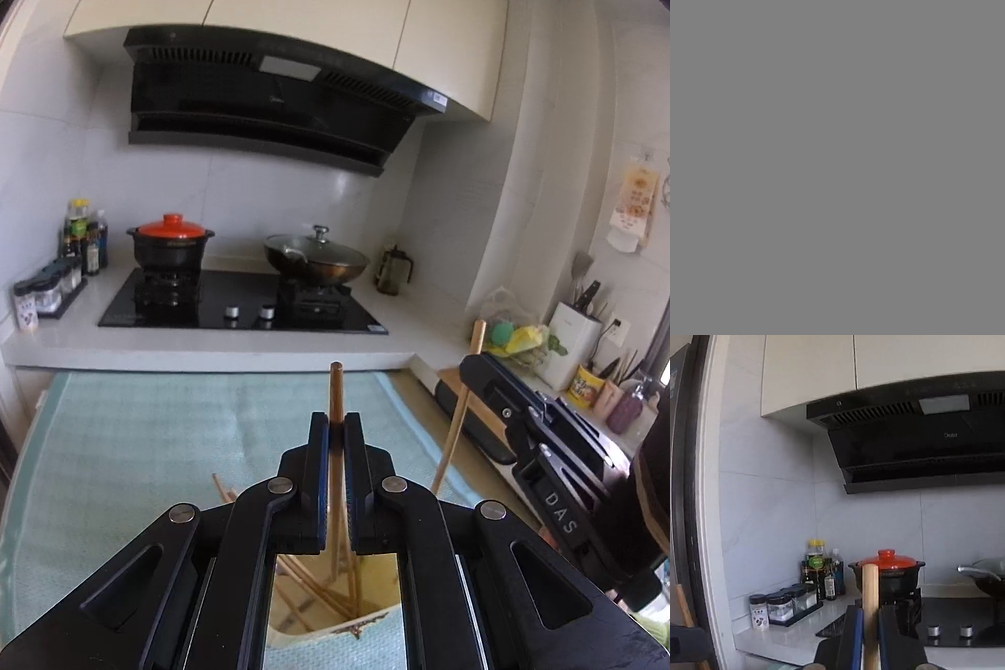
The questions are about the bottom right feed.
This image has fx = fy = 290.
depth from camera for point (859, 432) Around 41.6 in.
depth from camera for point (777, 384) Around 40.3 in.
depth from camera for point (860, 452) Around 43.2 in.
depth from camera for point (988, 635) Around 25.1 in.
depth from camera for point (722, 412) Around 34.2 in.
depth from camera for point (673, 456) Around 34.9 in.
